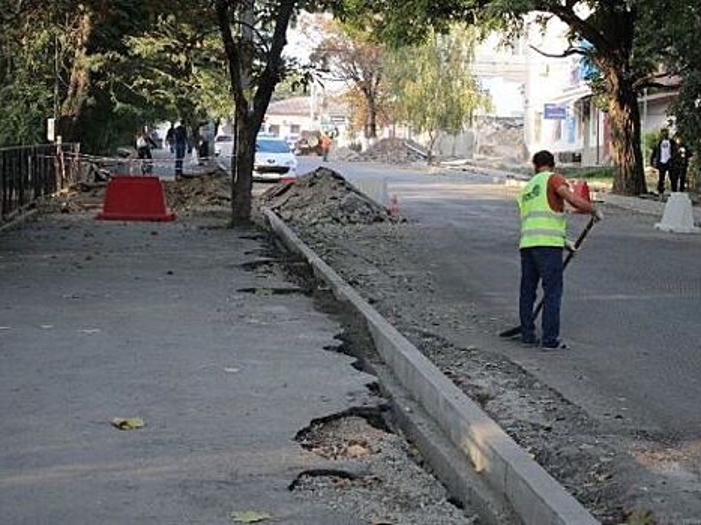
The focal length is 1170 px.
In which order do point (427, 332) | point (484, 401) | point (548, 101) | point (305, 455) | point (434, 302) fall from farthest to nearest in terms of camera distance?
1. point (548, 101)
2. point (434, 302)
3. point (427, 332)
4. point (484, 401)
5. point (305, 455)

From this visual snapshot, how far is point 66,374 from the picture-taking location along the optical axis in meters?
8.08

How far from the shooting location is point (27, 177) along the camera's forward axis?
76.4 feet

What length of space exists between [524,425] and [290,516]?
80.8 inches

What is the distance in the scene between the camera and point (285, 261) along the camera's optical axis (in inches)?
620

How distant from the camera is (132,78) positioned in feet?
113

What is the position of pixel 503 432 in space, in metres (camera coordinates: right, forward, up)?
(0.79, 6.05, -0.88)

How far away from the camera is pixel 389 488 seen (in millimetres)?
5844

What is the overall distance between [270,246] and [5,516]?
13.0 metres

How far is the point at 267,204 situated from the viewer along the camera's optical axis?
25.5 m

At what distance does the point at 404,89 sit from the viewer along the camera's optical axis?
67943 mm

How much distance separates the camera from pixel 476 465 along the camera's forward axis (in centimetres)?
595

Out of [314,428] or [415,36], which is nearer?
[314,428]

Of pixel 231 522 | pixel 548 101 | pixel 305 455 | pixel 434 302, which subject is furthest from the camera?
pixel 548 101

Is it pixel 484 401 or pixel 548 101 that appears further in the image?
pixel 548 101

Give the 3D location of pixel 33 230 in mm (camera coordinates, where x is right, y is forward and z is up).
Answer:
(-5460, 20030, 556)

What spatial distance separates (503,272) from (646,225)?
914 centimetres

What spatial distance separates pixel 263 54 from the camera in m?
20.9

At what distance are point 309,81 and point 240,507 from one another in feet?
52.7

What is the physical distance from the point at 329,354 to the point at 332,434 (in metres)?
2.28

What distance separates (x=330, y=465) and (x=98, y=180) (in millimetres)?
28604

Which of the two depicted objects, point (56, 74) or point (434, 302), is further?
point (56, 74)

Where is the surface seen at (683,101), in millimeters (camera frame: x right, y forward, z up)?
(8170, 28777, 3957)
